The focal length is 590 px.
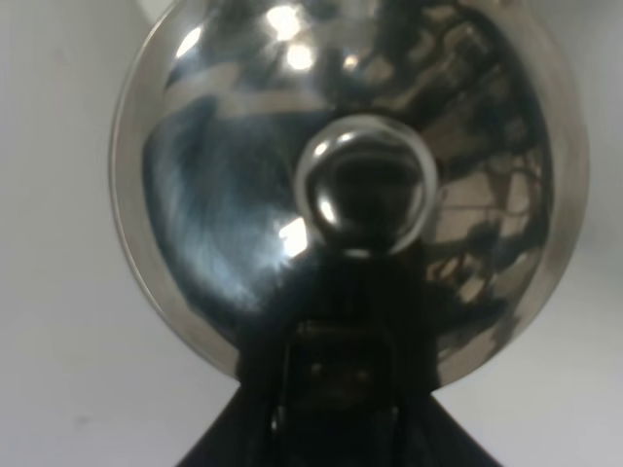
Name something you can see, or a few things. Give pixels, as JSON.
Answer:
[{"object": "teapot", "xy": [244, 195]}]

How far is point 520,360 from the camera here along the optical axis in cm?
24.9

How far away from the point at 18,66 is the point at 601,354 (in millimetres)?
306

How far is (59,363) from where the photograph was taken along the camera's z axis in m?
0.285

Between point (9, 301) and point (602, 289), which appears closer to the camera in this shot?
point (602, 289)

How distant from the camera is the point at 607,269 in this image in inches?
7.84

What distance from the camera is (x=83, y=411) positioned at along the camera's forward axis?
0.925 ft

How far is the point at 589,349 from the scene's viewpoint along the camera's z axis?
0.719 feet

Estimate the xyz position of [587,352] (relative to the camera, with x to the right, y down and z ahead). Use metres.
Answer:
(0.100, 0.043, 0.221)

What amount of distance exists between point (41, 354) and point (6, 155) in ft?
0.333

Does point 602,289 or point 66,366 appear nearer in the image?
point 602,289

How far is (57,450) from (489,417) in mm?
203

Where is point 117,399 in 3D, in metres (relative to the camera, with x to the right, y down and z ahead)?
(-0.095, 0.077, 0.283)

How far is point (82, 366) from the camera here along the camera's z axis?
285mm

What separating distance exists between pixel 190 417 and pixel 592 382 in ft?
0.591

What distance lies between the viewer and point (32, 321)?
0.944 ft

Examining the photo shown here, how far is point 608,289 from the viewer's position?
7.96 inches
